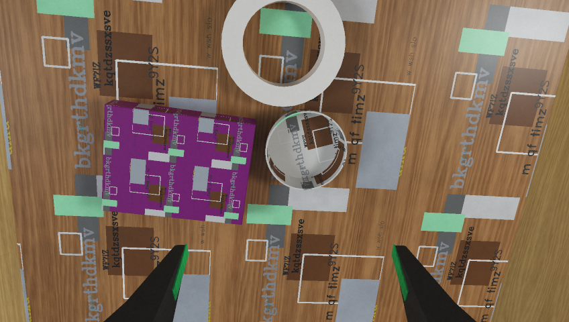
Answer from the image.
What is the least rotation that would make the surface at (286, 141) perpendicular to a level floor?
approximately 90°
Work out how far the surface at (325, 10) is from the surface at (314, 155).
approximately 5.6 inches
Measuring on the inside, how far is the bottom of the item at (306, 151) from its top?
approximately 0.9 inches
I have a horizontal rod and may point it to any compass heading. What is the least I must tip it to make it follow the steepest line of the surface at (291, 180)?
approximately 83°
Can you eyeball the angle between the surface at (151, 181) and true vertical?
approximately 90°
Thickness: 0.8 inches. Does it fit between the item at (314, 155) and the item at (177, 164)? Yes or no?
no
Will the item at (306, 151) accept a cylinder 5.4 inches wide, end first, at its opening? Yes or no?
no
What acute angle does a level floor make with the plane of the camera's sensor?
approximately 19°
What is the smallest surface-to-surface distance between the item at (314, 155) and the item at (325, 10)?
approximately 0.2 inches
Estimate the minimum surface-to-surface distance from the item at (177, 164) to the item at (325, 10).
approximately 0.8 inches
